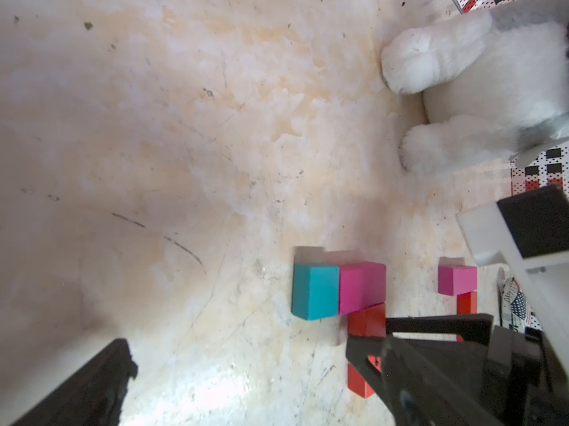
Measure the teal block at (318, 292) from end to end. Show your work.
Real span ≈ 3.2 cm
Edge pixels: (292, 291), (339, 293)
Span in pixels = sqrt((339 - 292)^2 + (293 - 291)^2) = 47 px
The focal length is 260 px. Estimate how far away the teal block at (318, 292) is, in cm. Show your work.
Depth = focal length * real span / span in pixels = 260 * 3.2 / 47 = 17.7 cm
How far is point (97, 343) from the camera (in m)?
0.104
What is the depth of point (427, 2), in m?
0.318
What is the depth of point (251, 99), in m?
0.154
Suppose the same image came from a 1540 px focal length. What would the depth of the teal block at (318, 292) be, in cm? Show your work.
Depth = focal length * real span / span in pixels = 1540 * 3.2 / 47 = 104.9 cm
